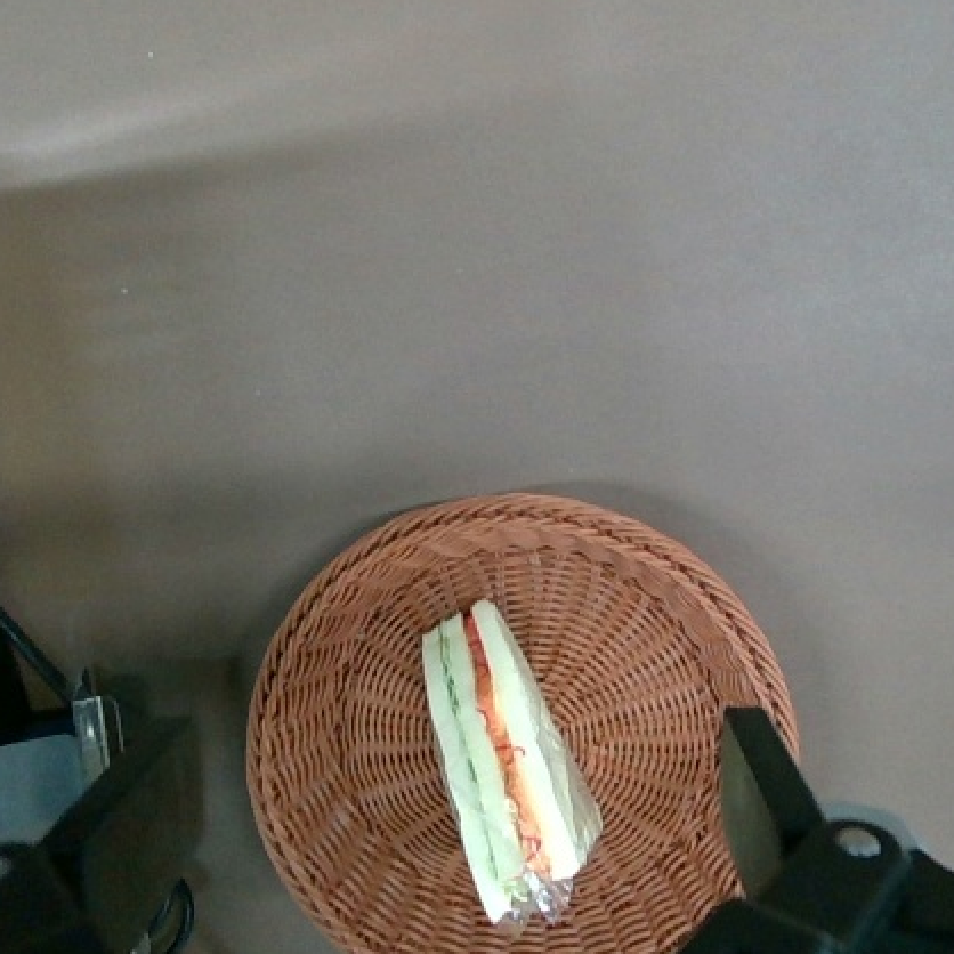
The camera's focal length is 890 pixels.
if the fingers only open to 10 centimetres, is the sandwich seen at (528,822) too wide for them?
no
In camera-relative terms, what left/right, up/down and forward/back movement carries the sandwich seen at (528,822) to the position of the basket weave seen at (640,644)?
right: 5.7 centimetres, up: 6.0 centimetres, forward: 9.1 centimetres
